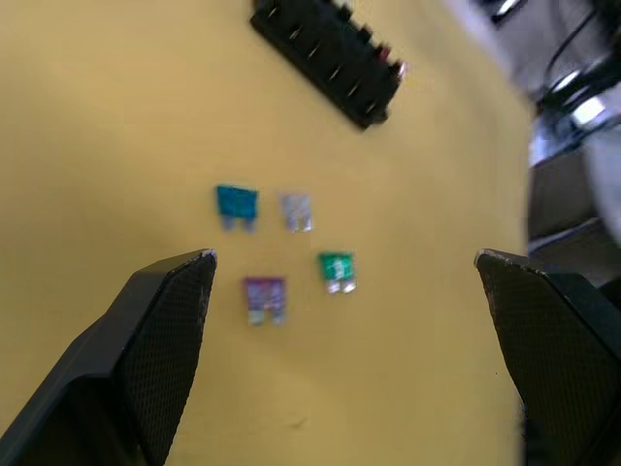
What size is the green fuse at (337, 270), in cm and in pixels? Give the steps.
Actual size ≈ 1.9 cm
Opposite edges: (335, 252), (340, 291)
Size in the image = sqrt((340 - 335)^2 + (291 - 252)^2) = 39 px
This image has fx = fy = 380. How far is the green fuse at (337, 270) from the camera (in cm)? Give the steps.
Distance from the camera = focal length * actual size / size in the image = 380 * 1.9 / 39 = 18.5 cm
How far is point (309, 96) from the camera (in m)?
0.226
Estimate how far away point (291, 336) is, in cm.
14.9
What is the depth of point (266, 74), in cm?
21.1
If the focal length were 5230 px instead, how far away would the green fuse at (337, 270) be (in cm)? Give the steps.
Distance from the camera = focal length * actual size / size in the image = 5230 * 1.9 / 39 = 254.8 cm
